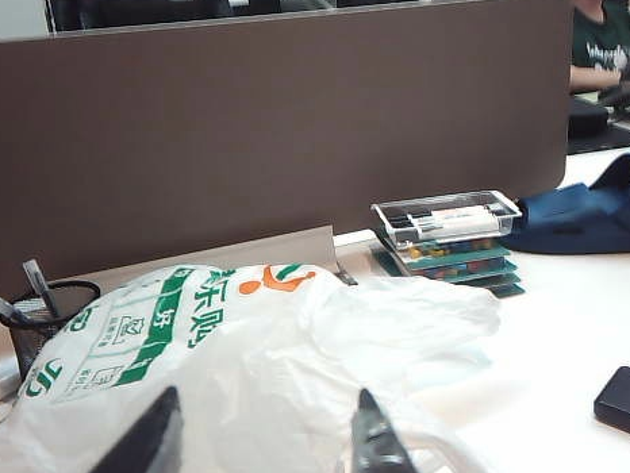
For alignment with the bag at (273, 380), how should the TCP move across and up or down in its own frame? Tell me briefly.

Shift 2.2 cm to the left and 19.2 cm down.

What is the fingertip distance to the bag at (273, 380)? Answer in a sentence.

The distance from the fingertips to the bag at (273, 380) is 26.2 cm.

